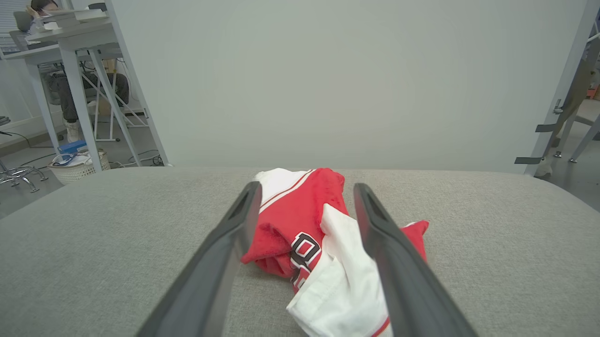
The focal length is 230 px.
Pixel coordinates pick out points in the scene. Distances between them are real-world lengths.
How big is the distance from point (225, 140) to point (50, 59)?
47.89 inches

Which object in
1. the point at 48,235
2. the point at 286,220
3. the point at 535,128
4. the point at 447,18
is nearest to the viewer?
the point at 286,220

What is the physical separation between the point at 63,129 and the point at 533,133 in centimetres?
380.8

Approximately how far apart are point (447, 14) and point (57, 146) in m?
2.249

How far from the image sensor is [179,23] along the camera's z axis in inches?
24.69

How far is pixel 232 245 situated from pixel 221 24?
69.3cm

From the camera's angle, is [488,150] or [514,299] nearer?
[514,299]

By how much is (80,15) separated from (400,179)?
3.707 ft

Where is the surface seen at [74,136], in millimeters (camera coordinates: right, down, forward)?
(-2161, -295, 2139)

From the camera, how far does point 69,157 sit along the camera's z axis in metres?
1.376

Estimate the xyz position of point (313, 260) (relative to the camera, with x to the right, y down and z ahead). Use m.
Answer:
(0.013, 0.083, 0.205)

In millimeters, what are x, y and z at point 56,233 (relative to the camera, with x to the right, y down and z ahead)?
(-384, 105, 347)

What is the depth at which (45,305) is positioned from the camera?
241 mm

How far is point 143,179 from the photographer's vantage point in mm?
498

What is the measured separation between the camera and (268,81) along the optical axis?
653 mm

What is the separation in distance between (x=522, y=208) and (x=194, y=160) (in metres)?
0.895

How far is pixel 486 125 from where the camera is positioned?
1.943 ft

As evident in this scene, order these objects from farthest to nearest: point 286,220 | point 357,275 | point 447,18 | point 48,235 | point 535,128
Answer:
point 535,128
point 447,18
point 48,235
point 286,220
point 357,275

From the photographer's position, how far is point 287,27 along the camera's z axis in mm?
580

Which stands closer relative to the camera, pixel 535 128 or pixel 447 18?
pixel 447 18

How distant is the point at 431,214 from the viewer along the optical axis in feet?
1.059

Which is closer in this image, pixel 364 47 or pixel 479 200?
pixel 479 200

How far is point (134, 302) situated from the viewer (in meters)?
0.238
